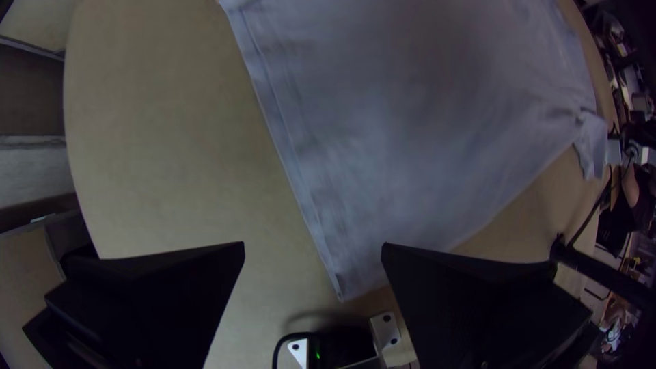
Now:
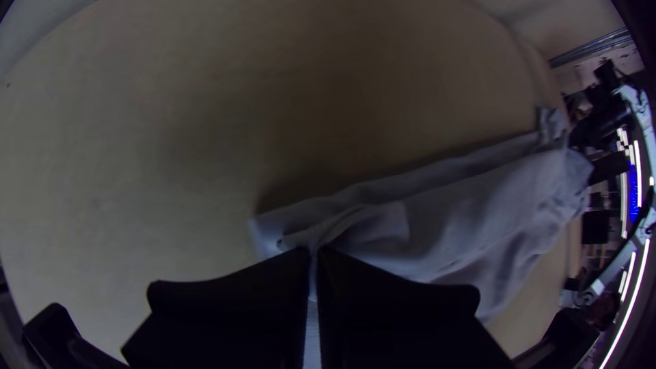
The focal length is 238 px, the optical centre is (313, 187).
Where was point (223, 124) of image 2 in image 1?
out of view
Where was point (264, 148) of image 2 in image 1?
out of view
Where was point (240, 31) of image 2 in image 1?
out of view
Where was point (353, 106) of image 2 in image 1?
out of view
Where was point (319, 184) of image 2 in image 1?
out of view
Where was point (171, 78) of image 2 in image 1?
out of view
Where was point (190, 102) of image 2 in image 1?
out of view
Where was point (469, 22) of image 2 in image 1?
out of view
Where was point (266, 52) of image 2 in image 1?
out of view
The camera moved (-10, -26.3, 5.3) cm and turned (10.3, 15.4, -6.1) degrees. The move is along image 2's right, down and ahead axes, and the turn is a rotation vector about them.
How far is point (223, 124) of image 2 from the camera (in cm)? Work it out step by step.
Match in image 1: out of view, so can't triangulate
Estimated depth ~ 12.0 cm
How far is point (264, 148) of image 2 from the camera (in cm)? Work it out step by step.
Match in image 1: out of view, so can't triangulate
Estimated depth ~ 12.6 cm
